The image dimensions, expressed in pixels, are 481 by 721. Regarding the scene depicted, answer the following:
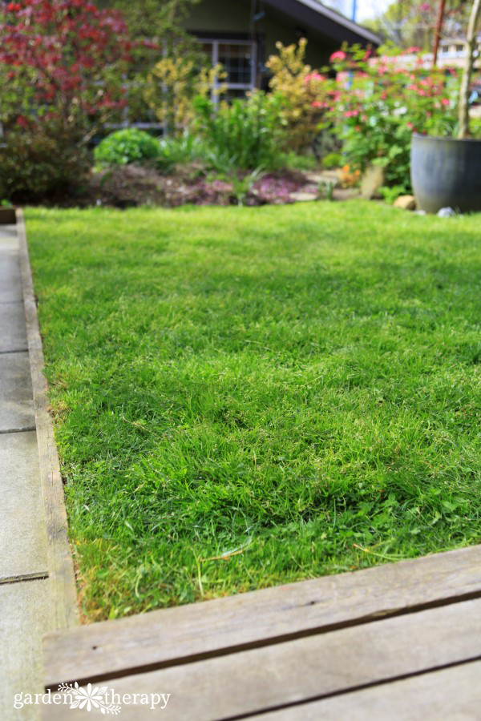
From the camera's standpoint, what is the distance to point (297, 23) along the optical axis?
1275 centimetres

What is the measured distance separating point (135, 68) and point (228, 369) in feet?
30.2

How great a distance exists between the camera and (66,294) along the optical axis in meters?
4.09

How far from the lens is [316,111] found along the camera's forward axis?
444 inches

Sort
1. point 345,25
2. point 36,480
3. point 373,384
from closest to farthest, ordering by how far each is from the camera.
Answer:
point 36,480
point 373,384
point 345,25

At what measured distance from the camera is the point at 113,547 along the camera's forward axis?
1.86 m

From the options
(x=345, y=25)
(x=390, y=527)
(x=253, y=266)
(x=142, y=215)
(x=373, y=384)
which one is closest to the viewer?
(x=390, y=527)

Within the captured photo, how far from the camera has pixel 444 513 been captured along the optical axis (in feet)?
6.61

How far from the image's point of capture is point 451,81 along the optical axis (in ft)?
26.6

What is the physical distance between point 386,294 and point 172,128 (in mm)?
8543

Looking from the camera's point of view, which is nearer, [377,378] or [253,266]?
[377,378]

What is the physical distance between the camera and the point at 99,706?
4.19 feet

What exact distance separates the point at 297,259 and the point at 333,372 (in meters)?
2.20

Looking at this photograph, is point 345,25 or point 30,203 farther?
point 345,25

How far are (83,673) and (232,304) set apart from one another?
274cm

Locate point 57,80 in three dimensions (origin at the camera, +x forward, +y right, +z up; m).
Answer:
(8.62, -2.53, 3.87)

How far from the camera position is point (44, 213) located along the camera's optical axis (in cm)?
683

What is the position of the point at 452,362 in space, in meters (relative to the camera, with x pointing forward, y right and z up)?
(3.06, 1.04, -0.01)

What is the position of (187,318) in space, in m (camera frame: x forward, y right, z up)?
(3.63, -0.31, 0.24)

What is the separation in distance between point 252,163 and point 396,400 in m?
6.92

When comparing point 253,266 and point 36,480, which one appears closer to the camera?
point 36,480

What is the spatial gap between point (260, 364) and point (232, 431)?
610mm

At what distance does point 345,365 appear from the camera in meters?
3.00
